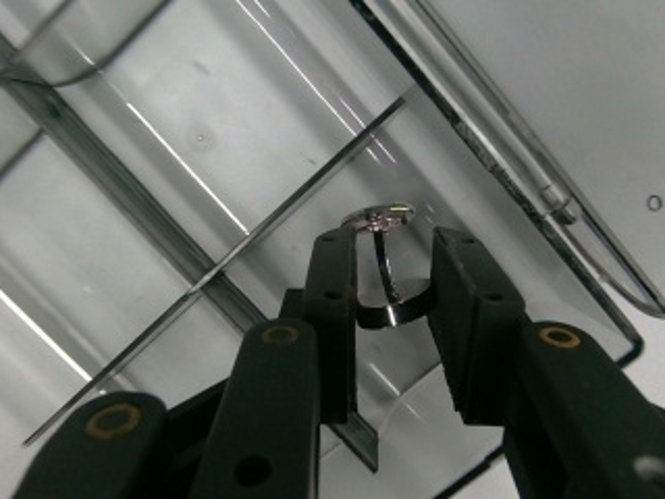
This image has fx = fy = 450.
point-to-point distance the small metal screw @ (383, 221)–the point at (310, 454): 6.7 cm
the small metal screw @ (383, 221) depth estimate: 10.9 cm
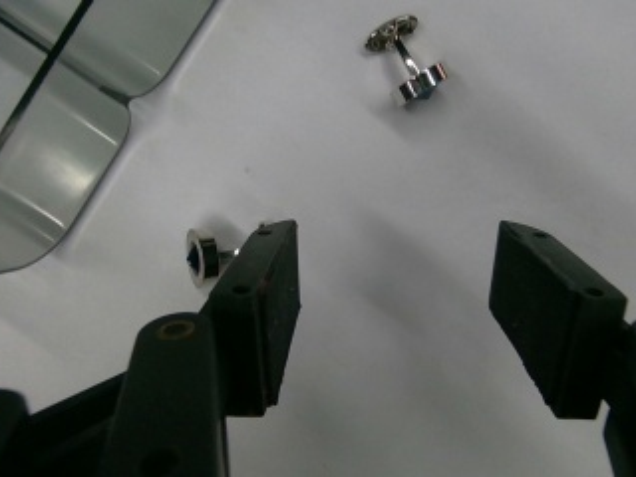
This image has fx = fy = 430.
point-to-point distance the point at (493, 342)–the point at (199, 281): 9.5 cm
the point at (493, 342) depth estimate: 13.6 cm
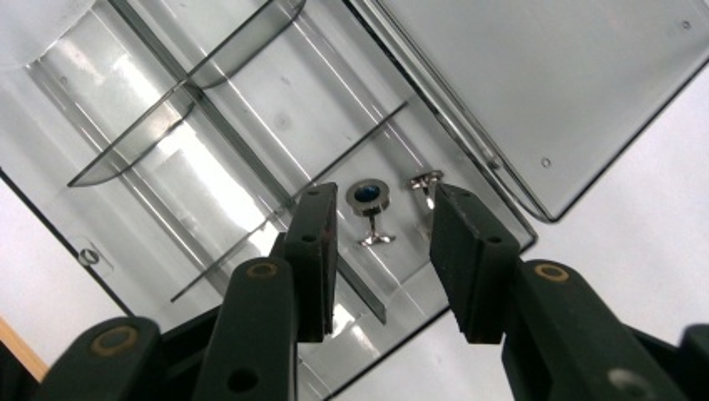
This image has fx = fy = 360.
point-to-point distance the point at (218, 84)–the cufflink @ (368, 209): 8.1 cm
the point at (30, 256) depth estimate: 16.2 cm
